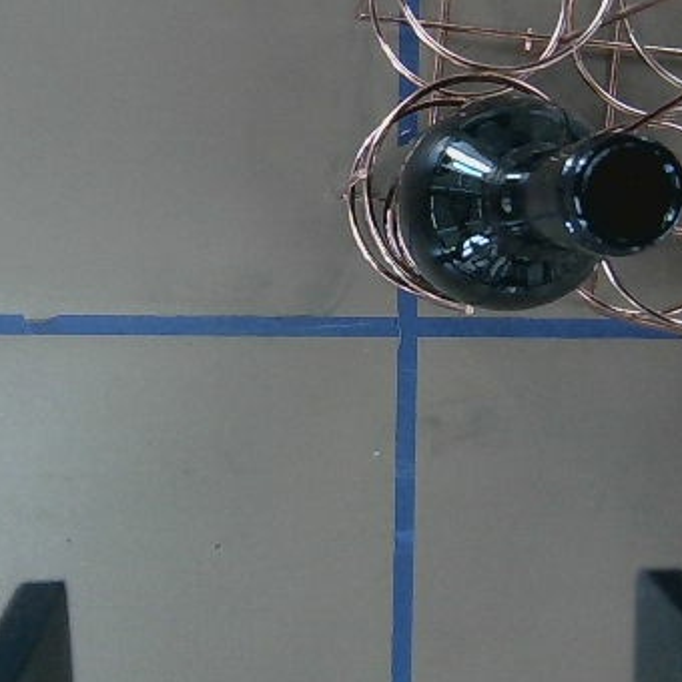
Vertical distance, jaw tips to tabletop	30.1 centimetres
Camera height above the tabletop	46.1 centimetres
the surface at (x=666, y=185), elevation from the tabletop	25.5 centimetres
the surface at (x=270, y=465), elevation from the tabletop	0.0 centimetres
